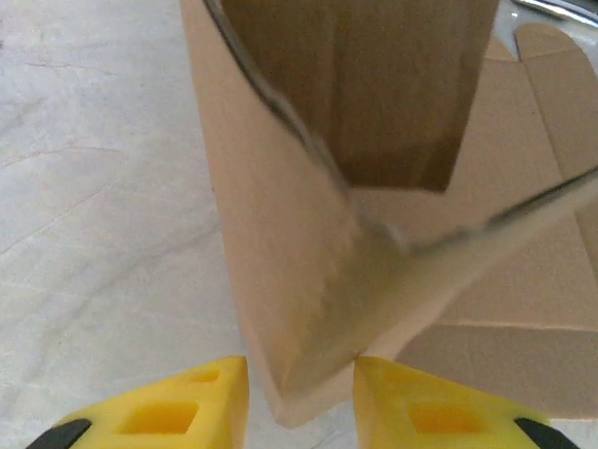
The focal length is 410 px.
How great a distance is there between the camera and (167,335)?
177 millimetres

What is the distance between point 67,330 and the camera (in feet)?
0.567

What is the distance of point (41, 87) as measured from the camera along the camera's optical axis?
0.226 m

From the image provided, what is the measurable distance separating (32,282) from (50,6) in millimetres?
183

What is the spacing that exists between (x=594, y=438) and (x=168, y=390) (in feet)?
0.656

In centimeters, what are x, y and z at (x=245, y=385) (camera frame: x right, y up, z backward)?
(-1.1, -3.5, -8.7)

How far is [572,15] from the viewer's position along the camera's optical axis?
306 millimetres

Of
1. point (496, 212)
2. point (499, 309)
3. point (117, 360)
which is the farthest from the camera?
point (496, 212)

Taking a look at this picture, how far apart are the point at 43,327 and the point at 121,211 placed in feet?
0.203

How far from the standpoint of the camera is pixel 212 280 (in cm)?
19.0

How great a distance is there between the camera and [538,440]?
0.058 m

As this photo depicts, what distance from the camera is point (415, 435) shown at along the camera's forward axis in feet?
0.196

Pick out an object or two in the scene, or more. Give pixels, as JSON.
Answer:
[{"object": "paper box", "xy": [284, 246]}]

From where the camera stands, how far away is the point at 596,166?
233mm

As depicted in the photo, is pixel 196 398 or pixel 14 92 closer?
pixel 196 398

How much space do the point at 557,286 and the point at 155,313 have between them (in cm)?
19.3

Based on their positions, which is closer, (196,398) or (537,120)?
(196,398)

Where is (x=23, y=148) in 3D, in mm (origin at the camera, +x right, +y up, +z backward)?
(-143, 40, -208)
